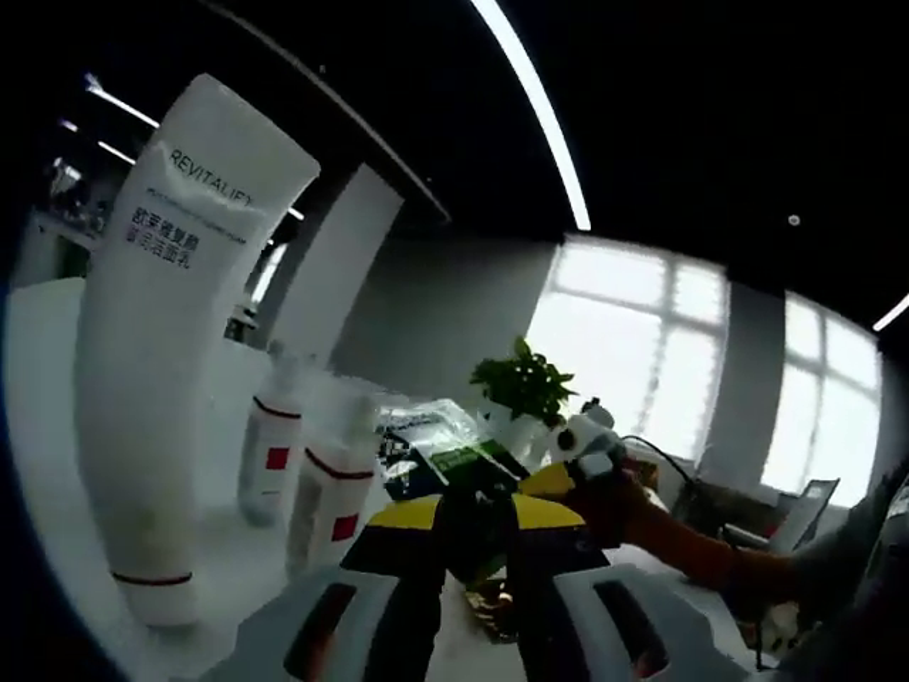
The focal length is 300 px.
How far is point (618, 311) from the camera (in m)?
2.319
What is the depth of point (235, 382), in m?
0.376
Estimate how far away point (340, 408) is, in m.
0.119
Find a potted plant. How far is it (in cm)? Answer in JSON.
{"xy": [526, 391], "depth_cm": 97.2}
